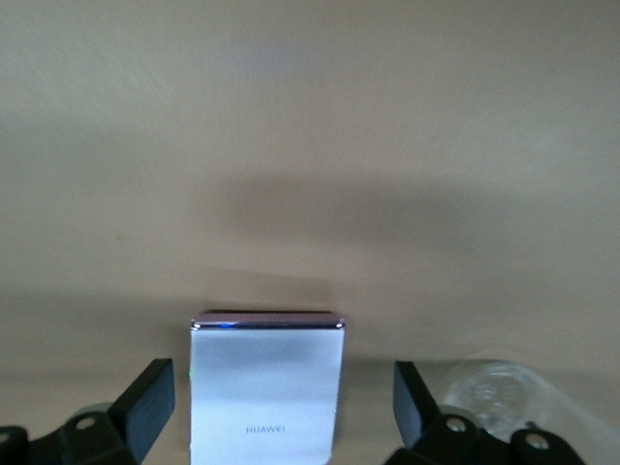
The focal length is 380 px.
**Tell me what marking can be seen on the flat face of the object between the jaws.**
It has the word HUAWEI printed on it in small letters.

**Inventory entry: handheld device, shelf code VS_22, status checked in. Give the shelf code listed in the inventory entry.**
The shelf code is VS_22.

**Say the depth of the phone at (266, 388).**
Maybe 18.8 centimeters.

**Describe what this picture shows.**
A pale, silvery Huawei phone stands between two open black gripper jaws on a plain beige surface, with a clear transparent object behind the right jaw.

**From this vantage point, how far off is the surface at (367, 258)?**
19.2 centimeters.

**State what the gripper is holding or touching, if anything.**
The gripper doesn't appear to be holding or touching anything.

